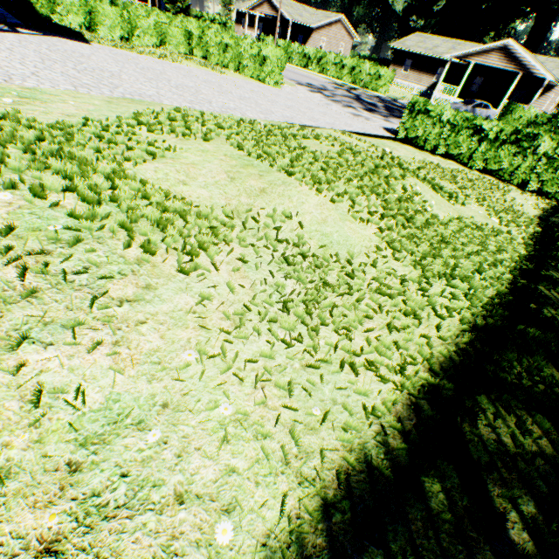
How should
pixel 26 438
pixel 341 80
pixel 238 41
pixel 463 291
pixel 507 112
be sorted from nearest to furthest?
1. pixel 26 438
2. pixel 463 291
3. pixel 238 41
4. pixel 507 112
5. pixel 341 80

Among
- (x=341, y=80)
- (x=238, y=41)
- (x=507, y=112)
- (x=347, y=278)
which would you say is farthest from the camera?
(x=341, y=80)

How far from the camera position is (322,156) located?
4902 millimetres

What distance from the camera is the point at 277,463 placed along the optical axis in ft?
5.09

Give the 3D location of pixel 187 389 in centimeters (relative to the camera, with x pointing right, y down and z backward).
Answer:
(-58, 69, -175)

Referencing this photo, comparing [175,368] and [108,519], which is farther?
[175,368]

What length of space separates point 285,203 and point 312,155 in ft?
5.31

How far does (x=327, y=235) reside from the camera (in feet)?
11.0

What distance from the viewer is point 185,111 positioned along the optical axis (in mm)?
5785

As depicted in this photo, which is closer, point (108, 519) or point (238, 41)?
point (108, 519)

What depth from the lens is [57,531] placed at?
1.19 m

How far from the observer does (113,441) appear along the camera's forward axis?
1460 mm

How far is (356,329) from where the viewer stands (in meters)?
2.41

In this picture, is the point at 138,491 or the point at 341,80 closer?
the point at 138,491

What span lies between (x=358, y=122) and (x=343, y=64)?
75.7 feet

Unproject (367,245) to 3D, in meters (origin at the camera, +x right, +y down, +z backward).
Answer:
(1.09, -0.42, -3.46)

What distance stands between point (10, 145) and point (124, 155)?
987 millimetres

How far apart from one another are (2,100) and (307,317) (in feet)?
16.6

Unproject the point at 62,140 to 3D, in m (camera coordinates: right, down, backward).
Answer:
(-2.26, -1.45, -2.91)

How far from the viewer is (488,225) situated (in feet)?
18.7

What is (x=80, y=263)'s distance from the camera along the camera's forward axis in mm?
1885

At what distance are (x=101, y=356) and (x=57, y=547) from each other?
0.84 meters

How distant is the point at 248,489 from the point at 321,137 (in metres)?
7.84
